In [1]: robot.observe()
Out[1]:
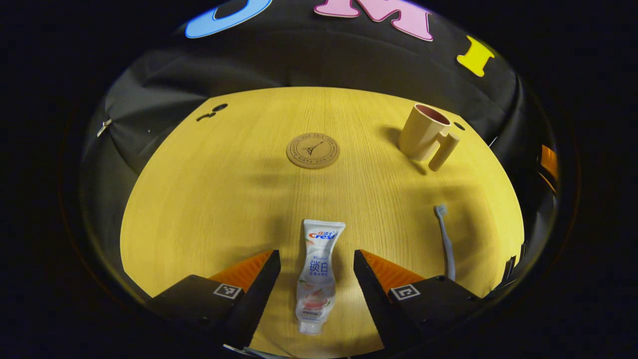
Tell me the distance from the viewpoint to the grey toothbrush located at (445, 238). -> 6.4 inches
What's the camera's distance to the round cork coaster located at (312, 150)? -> 10.5 inches
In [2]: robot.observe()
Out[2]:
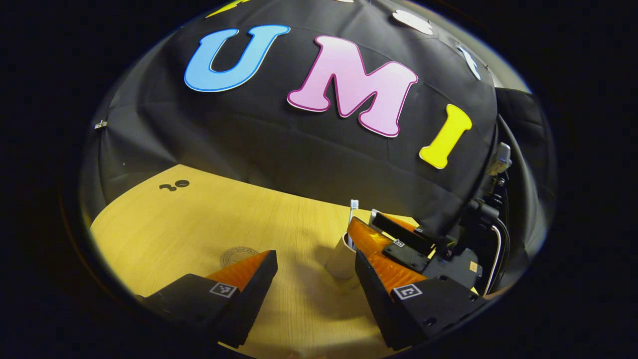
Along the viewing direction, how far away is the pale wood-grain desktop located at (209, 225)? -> 11.7 inches
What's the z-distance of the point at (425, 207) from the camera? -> 24.2 inches
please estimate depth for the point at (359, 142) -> 18.2 inches
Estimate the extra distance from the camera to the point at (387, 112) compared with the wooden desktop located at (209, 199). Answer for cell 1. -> 7.4 inches
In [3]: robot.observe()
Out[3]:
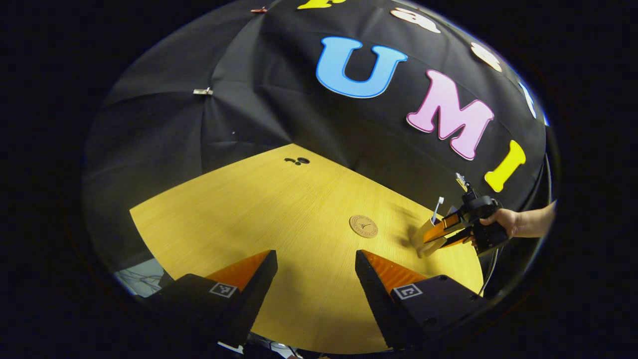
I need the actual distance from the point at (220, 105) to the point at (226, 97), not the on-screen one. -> 1.9 inches
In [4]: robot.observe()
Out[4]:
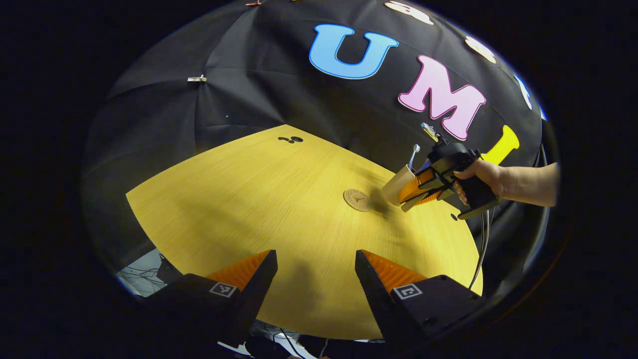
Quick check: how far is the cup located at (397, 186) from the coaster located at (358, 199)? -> 4.6 inches
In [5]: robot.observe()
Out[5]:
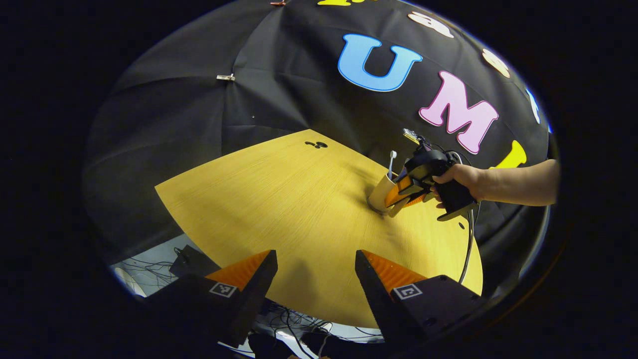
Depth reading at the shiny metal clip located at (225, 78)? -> 17.6 inches
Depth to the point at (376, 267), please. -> 4.4 inches
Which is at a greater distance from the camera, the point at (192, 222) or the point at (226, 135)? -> the point at (226, 135)
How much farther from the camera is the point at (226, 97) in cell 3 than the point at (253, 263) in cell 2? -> 15.9 inches
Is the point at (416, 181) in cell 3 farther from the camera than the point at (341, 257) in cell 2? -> yes
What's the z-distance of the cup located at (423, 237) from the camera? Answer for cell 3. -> 12.8 inches
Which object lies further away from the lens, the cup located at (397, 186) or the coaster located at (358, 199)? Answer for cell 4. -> the coaster
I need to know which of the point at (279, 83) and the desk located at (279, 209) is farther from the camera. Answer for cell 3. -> the point at (279, 83)
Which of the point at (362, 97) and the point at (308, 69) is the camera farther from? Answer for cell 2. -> the point at (362, 97)
